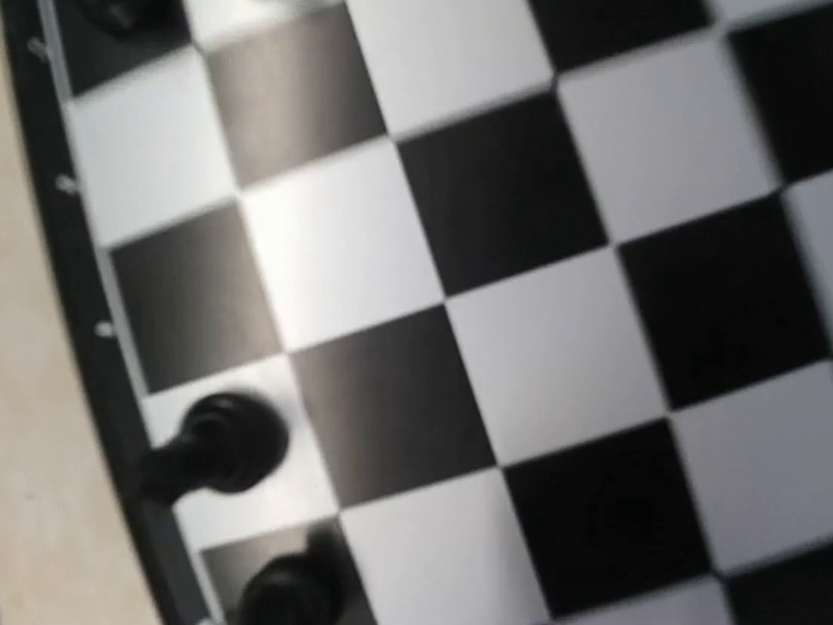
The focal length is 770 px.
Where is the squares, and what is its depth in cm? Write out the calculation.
Location: (504, 358)
Edge pixels: (473, 384), (640, 329)
Size in pixels = √((640 - 473)² + (384 - 329)²) = 176 px
Physical size ≈ 3.1 cm
Depth = focal length × physical size / size in pixels = 770 × 3.1 / 176 = 13.6 cm
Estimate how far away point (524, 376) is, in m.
0.14
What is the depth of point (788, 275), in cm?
13.0
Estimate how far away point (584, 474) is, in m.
0.13
